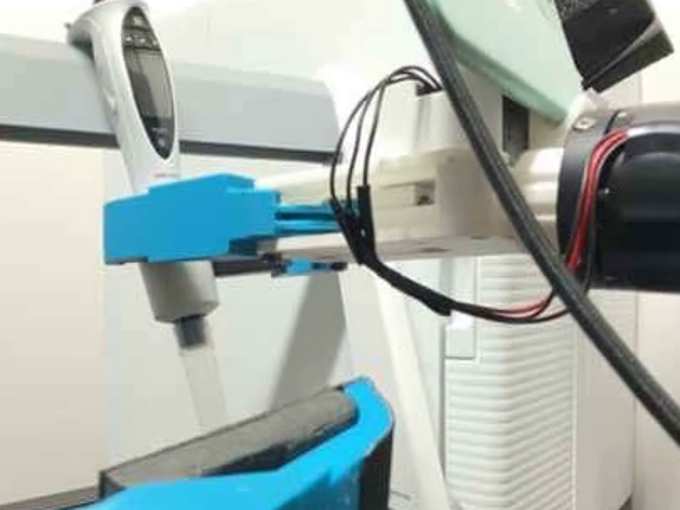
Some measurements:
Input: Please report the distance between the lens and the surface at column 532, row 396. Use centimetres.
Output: 50
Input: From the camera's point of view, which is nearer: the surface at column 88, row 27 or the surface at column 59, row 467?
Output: surface at column 88, row 27
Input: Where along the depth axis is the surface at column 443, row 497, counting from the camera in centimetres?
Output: 42
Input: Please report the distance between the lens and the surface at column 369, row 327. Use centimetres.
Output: 45
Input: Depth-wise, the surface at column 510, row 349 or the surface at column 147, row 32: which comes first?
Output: surface at column 147, row 32
